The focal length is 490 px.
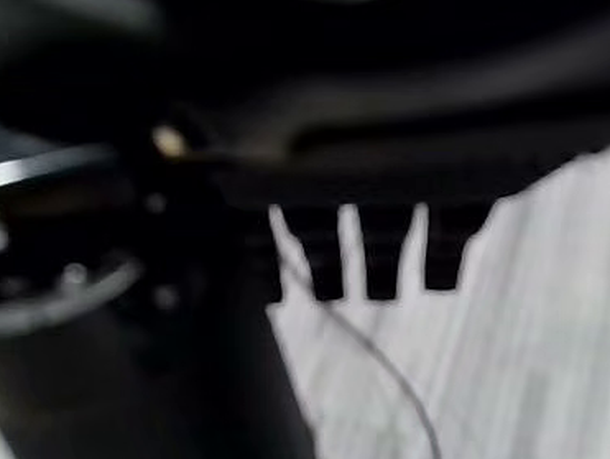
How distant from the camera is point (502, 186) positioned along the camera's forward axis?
0.070m

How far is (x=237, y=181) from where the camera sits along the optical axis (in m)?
0.070

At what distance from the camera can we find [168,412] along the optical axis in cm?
6.4

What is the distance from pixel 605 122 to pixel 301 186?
0.039 m

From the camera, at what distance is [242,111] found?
5.5 centimetres

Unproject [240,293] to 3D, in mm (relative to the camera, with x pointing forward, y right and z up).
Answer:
(72, -9, -9)

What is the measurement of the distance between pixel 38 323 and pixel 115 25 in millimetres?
32

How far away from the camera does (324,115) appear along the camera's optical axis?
56 mm

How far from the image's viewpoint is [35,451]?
0.064 m

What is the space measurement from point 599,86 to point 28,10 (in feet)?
0.183

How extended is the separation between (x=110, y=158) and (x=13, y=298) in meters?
0.022

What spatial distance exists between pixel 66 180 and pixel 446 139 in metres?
0.043

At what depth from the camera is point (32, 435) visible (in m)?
0.063

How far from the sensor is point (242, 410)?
0.072 m

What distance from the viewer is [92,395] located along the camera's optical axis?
6.0 cm

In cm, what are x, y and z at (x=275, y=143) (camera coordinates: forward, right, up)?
(5.9, -0.3, 0.9)

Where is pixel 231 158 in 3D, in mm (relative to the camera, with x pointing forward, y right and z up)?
(62, -8, 8)
